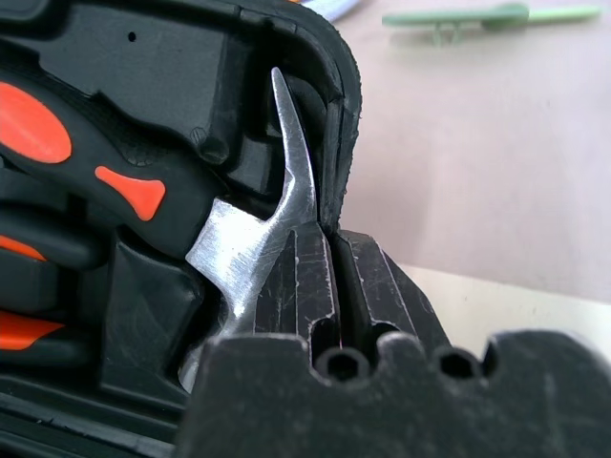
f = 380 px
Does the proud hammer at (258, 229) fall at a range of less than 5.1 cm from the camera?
no
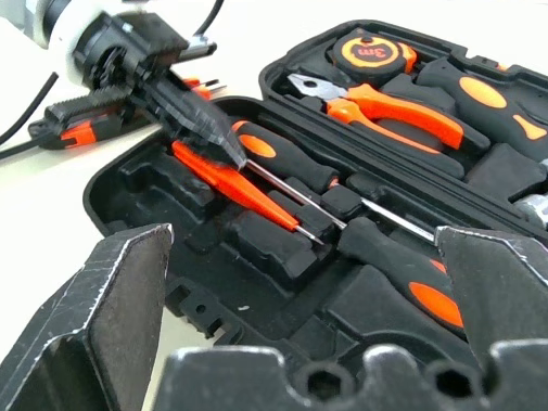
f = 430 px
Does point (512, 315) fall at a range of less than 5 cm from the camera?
no
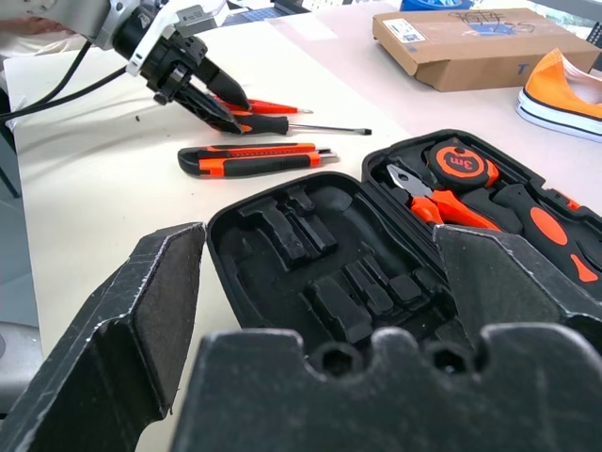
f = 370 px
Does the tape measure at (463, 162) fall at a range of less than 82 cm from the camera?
yes
